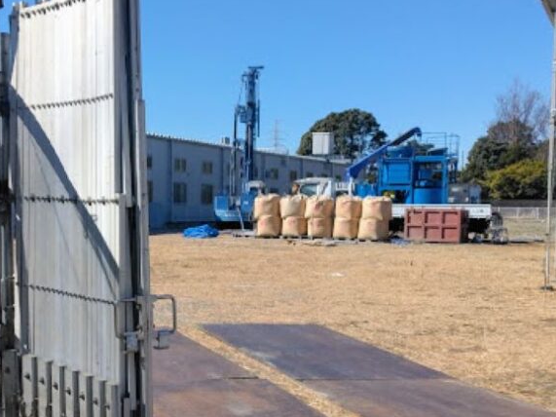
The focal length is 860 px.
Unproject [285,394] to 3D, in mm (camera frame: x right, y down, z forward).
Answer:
(68, 1677, 7709)

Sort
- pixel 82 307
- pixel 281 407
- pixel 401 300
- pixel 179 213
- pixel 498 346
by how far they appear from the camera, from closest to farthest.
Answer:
pixel 82 307
pixel 281 407
pixel 498 346
pixel 401 300
pixel 179 213

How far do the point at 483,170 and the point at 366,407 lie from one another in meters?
68.3

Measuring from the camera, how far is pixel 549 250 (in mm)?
19582

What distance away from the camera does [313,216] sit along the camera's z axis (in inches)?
1562

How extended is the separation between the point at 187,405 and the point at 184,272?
569 inches

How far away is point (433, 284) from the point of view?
62.6 feet

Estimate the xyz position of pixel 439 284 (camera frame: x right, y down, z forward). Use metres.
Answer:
(3.53, 1.68, 19.31)

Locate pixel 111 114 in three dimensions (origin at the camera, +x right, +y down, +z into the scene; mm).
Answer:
(-605, -340, 3094)

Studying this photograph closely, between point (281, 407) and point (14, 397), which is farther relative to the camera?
point (281, 407)

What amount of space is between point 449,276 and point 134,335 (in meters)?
18.9

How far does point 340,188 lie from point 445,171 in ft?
21.4

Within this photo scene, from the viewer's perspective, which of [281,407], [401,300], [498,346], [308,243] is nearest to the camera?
[281,407]

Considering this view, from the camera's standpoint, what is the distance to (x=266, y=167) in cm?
7175

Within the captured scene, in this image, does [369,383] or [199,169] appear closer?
[369,383]

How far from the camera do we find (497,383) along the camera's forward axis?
8.75 metres

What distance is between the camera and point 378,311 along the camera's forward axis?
14267 millimetres

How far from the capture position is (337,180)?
50.0m

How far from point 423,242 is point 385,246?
3.70 m

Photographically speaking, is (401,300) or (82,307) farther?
(401,300)

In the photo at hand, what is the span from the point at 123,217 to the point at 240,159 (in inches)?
2251

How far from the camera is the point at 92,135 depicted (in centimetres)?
321

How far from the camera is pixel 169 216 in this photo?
59128 mm
